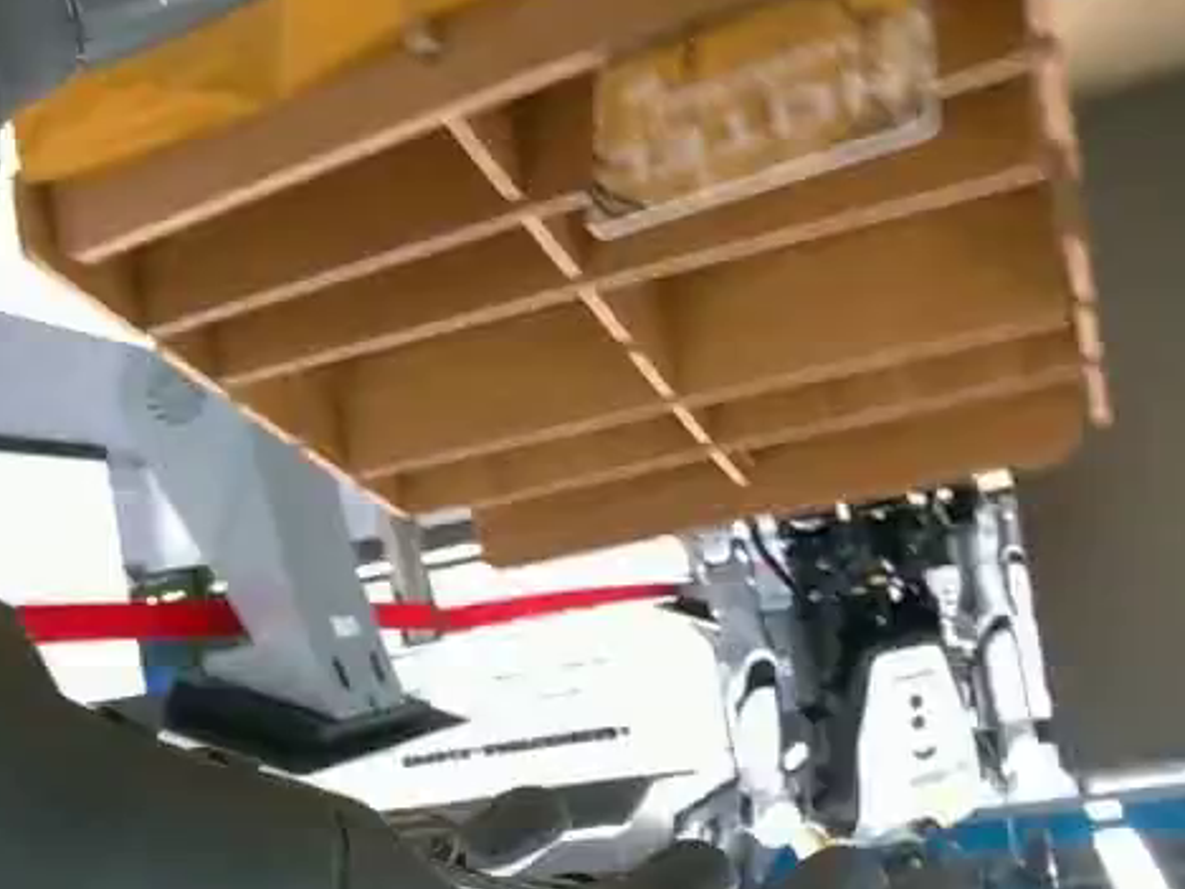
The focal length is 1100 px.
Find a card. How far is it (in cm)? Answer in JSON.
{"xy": [765, 97], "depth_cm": 16.3}
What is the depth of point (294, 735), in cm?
142.1
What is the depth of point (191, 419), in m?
1.449
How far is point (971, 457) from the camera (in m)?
0.303
